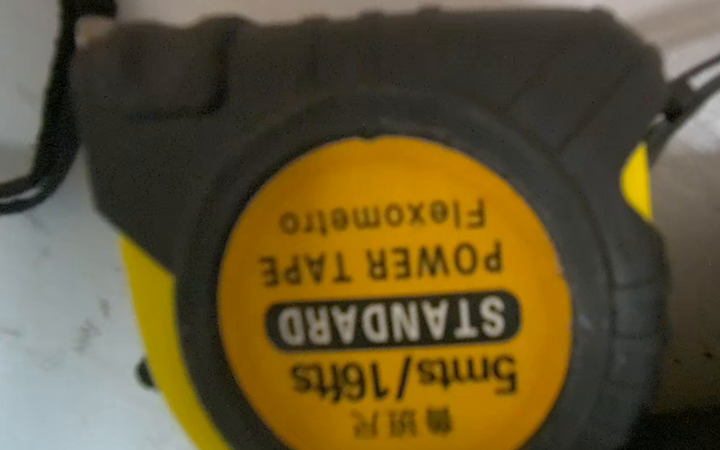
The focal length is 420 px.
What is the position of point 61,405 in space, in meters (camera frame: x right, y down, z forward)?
(-0.067, 0.040, 0.116)

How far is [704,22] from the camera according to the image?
5.6 cm

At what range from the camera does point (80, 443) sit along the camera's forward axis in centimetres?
11.8

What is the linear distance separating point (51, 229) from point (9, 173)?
0.012 m

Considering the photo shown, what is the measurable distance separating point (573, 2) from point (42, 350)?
5.08 inches

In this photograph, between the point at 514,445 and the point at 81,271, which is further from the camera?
the point at 81,271

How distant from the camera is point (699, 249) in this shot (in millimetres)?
66

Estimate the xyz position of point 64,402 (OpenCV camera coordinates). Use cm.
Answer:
(-6.7, 3.9, 11.5)

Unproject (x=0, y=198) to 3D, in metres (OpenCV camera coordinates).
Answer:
(-0.068, -0.005, 0.098)

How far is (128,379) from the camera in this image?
0.108m

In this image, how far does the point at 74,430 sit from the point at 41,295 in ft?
0.110

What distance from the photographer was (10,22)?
89mm

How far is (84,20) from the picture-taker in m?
0.080

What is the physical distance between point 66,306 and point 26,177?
0.027 m

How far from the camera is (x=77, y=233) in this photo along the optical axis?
9.9 cm

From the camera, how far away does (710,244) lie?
0.214ft

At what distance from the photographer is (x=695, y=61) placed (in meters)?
0.058

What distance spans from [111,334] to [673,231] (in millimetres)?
118

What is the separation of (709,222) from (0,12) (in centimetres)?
13.1

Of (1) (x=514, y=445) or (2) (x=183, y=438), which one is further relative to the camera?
(2) (x=183, y=438)
